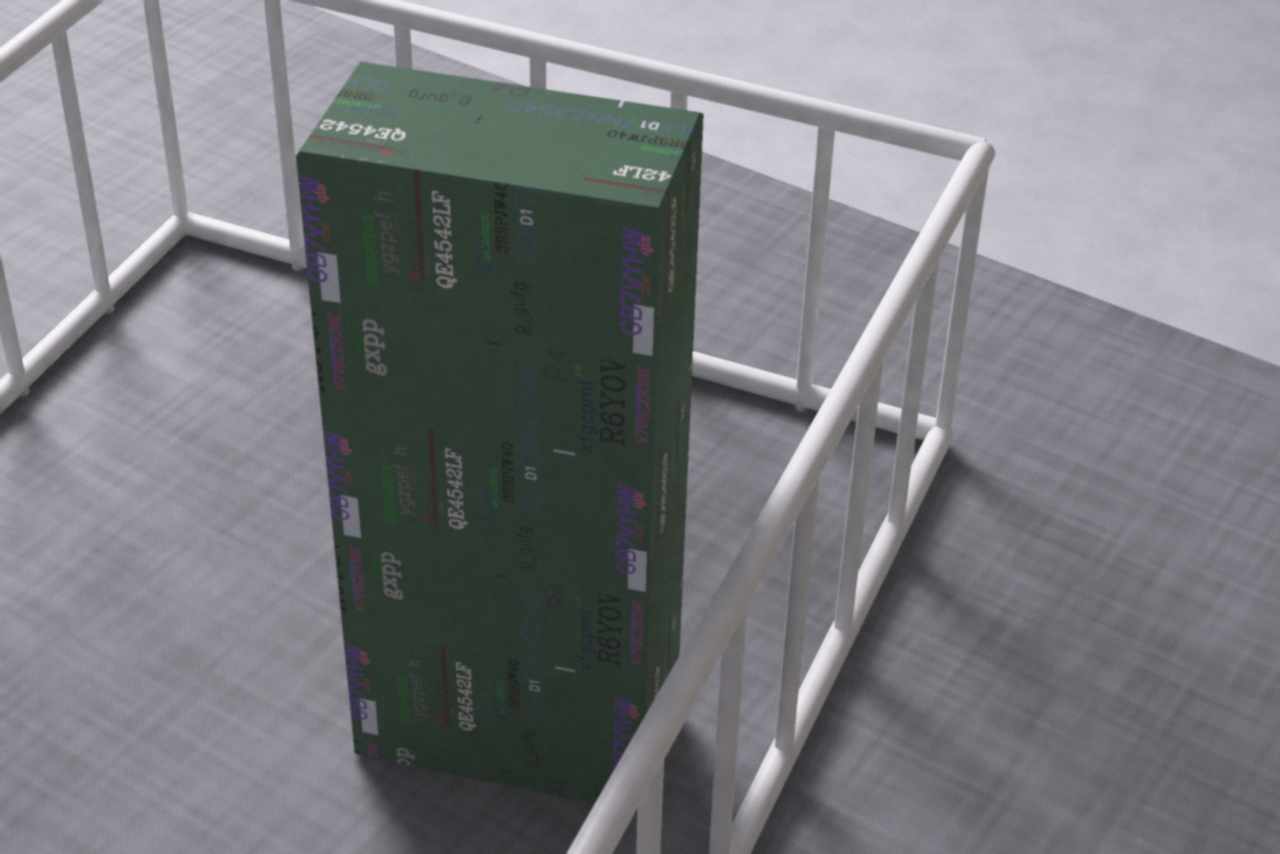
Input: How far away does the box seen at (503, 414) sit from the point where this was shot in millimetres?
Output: about 484 mm
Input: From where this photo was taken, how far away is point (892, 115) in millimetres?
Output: about 2078 mm
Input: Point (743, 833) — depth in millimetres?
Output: about 545 mm
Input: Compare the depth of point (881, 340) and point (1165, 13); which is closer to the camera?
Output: point (881, 340)
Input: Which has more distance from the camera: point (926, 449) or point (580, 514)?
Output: point (926, 449)
